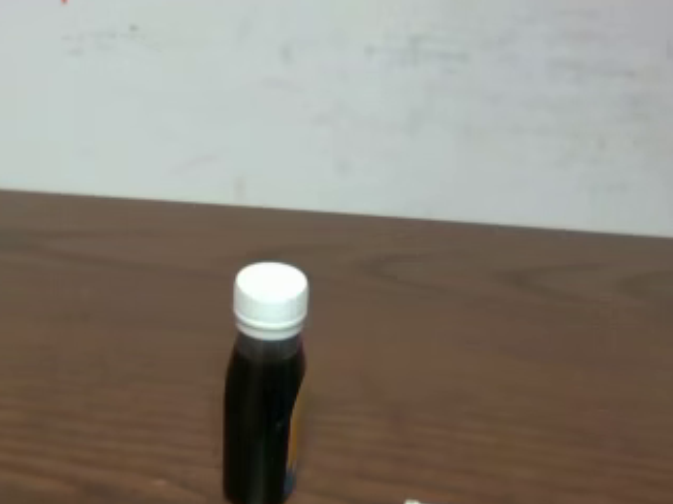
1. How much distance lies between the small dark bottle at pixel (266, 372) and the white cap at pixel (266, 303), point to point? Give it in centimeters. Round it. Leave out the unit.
3
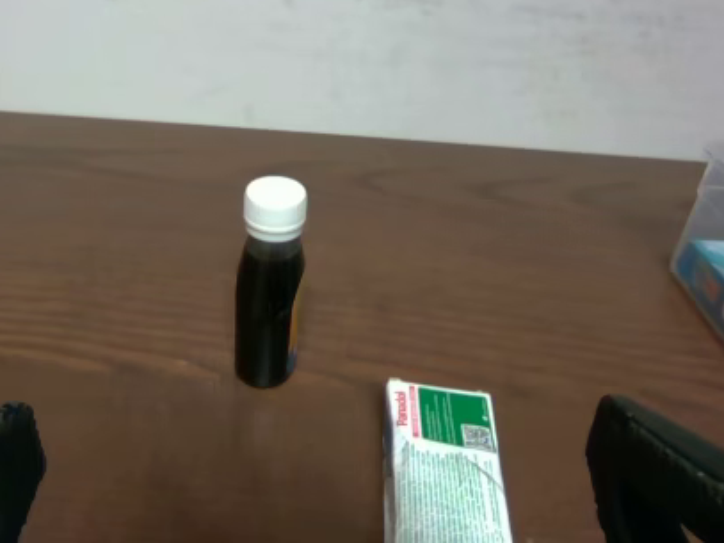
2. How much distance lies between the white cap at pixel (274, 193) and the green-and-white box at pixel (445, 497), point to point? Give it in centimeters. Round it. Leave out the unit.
15
